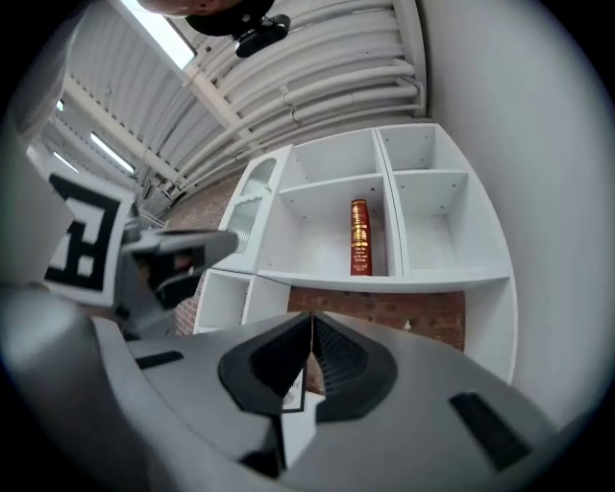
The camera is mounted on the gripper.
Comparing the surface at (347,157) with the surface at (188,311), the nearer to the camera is the surface at (347,157).
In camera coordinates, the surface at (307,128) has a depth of 1.069 metres.
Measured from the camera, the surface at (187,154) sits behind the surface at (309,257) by 1.065 metres.
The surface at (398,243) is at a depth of 0.309 metres.
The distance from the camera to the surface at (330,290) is 0.625 metres.
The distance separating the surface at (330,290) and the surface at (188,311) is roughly 1.196 metres.
